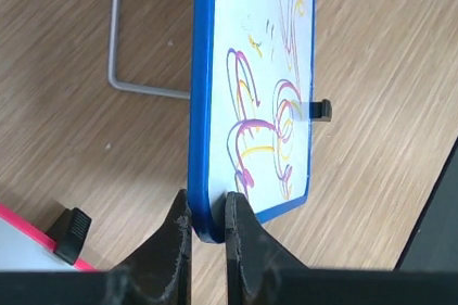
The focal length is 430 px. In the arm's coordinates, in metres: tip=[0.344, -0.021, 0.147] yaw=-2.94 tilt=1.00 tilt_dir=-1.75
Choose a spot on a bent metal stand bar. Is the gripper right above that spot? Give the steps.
Bent metal stand bar: at (114, 33)
Where the gripper would land: (105, 182)
Gap right in the image: about 0.004 m
Gap up in the image: about 0.093 m
Image right, in the arm's axes = (cos(yaw), sin(yaw)) = (cos(-2.94), sin(-2.94)) = (-0.980, -0.200)
Image up, in the arm's axes = (-sin(yaw), cos(yaw)) = (0.200, -0.980)
Move = gap right * image right + gap up * image up = 0.004 * (-0.980, -0.200) + 0.093 * (0.200, -0.980) = (0.015, -0.092) m
Target = tip + move = (0.344, -0.021) + (0.015, -0.092) = (0.359, -0.113) m
Distance to move = sqrt(0.015^2 + (-0.092)^2) = 0.093 m
Lined up (within 0.02 m)? 0.093 >= 0.02, so no
